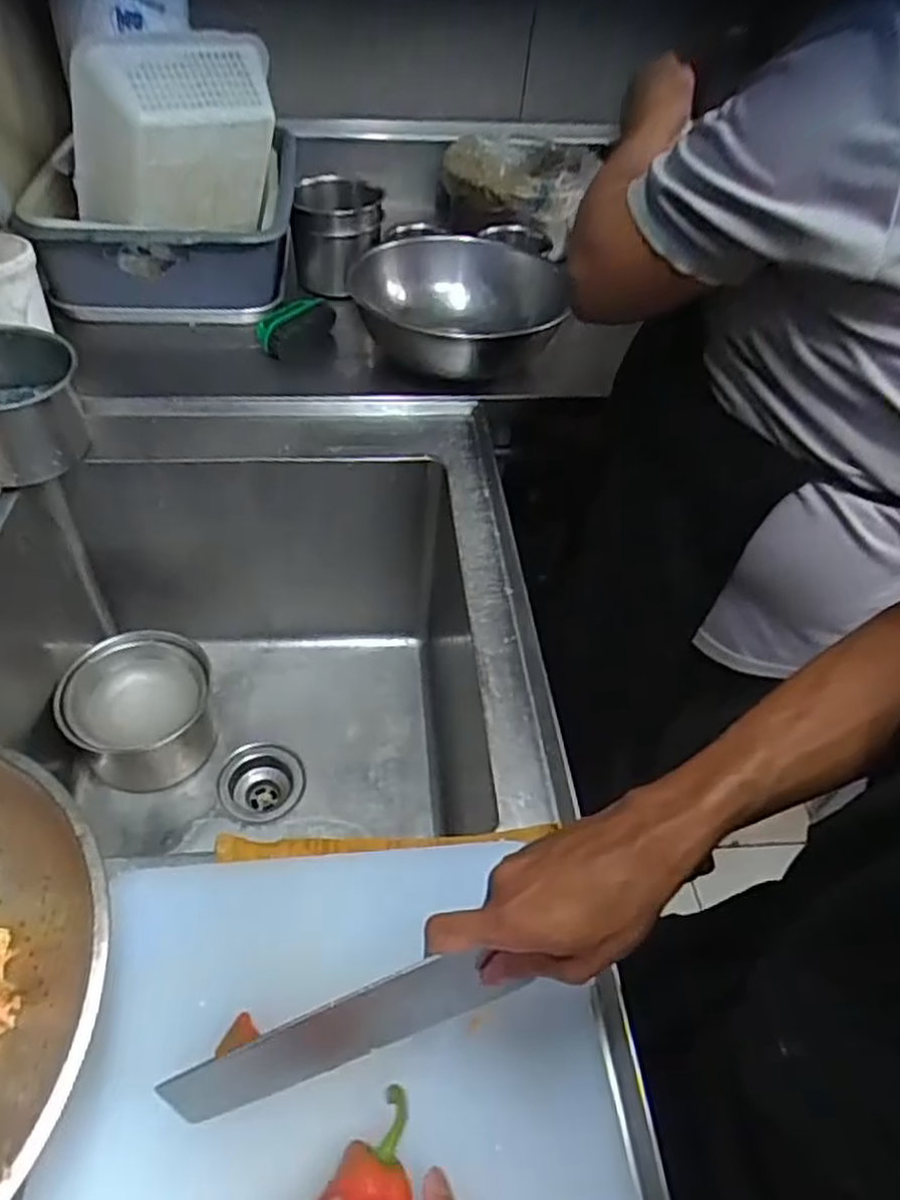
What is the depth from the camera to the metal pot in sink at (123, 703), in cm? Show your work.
Edges: (51, 712), (212, 712)
True size across the view ≈ 21.9 cm
Size in pixels = 212 − 51 = 161 px
Focal length ≈ 730 px
Distance = focal length × true size ÷ size in pixels = 730 × 21.9 ÷ 161 = 99.3 cm
